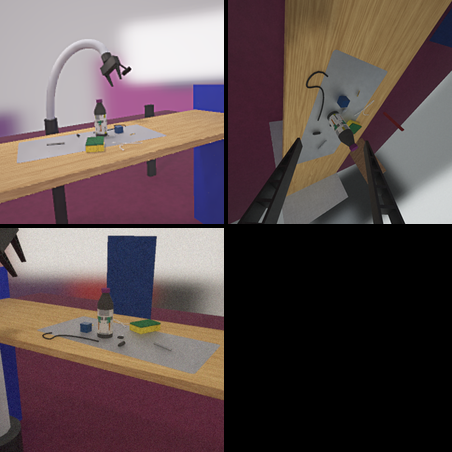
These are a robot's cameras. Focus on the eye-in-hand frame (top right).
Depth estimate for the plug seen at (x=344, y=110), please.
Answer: 51 centimeters
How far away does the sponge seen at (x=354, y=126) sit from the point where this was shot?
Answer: 60 centimeters
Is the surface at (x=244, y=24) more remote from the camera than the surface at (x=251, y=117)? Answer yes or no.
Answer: No
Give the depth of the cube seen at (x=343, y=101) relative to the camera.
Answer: 42 centimeters
